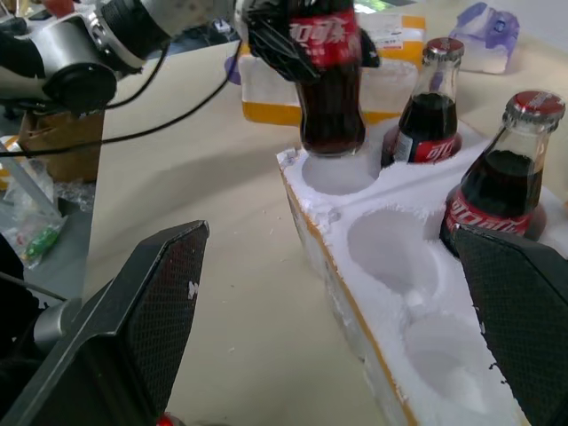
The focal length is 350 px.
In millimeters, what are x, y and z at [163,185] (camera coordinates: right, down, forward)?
(-152, -35, 460)

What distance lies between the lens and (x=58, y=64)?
0.317 metres

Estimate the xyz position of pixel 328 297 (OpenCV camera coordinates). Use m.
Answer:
(0.042, 0.074, 0.303)

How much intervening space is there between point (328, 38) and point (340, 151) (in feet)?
0.277

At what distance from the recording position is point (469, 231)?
9.4 cm

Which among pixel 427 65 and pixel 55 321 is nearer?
pixel 427 65

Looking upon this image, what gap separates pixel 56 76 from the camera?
0.319 meters

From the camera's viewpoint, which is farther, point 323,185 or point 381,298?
point 323,185

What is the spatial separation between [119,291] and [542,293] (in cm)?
7.9

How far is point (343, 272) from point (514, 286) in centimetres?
15.9

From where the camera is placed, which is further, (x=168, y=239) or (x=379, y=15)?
(x=379, y=15)

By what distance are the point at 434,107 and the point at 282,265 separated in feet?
0.642

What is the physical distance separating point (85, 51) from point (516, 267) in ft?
1.237

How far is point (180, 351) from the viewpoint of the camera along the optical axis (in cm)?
7.6

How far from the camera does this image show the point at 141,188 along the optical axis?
18.14 inches

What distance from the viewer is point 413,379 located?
0.593 ft

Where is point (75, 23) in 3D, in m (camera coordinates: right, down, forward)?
(-0.191, -0.177, 0.326)

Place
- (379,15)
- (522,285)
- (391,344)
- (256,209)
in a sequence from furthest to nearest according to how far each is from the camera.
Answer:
(379,15) → (256,209) → (391,344) → (522,285)

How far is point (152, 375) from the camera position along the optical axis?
64 mm

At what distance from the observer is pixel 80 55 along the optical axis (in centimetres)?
32.1

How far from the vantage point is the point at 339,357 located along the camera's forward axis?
0.927ft

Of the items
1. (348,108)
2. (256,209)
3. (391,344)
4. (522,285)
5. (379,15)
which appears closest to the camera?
(522,285)

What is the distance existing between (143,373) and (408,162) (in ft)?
0.922
